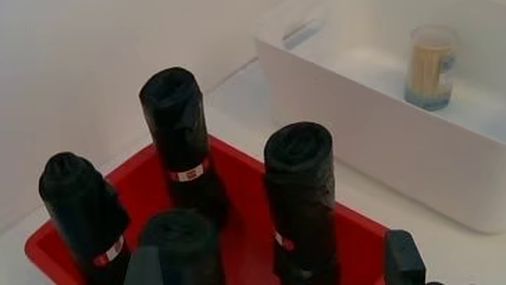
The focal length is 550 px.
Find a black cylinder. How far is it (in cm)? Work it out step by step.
Pixel: (91, 220)
Edges: (64, 239), (123, 208)
Size in the image = sqrt((123 - 64)**2 + (239 - 208)**2) = 67 px
True size ~ 4.2 cm
Depth = focal length * true size / size in the image = 550 * 4.2 / 67 = 34.5 cm
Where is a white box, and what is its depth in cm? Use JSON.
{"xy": [477, 157], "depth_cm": 41.6}
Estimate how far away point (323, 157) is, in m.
0.335
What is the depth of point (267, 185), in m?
0.342
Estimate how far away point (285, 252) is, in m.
0.372
